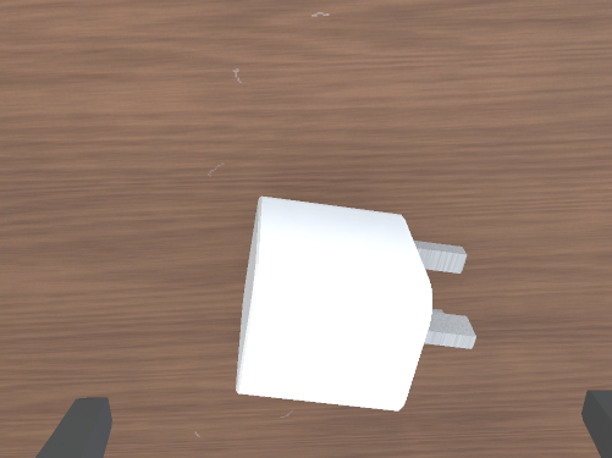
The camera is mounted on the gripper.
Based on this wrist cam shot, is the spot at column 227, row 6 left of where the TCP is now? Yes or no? Yes.
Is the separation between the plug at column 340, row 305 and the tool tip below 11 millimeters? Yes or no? No.
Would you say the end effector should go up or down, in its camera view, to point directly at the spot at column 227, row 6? Up.
